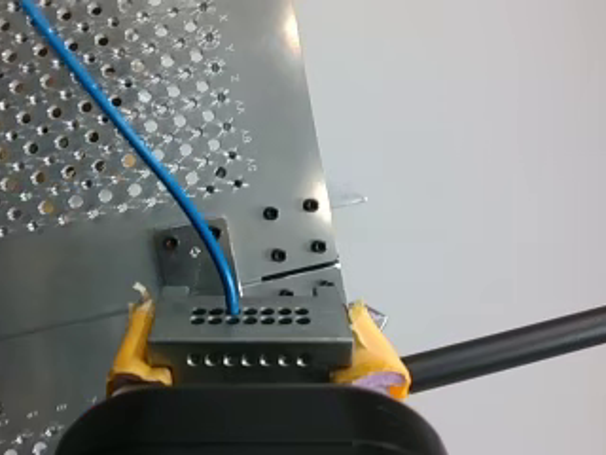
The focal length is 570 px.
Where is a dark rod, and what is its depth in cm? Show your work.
Location: (440, 366)
Edges: (521, 329), (529, 362)
Size in pixels = sqrt((529 - 521)**2 + (362 - 329)**2) = 34 px
Actual size ~ 2.7 cm
Distance = focal length * actual size / size in pixels = 570 * 2.7 / 34 = 45.3 cm
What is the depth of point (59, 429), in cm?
39.4
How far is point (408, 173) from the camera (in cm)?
44.1
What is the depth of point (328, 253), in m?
0.409
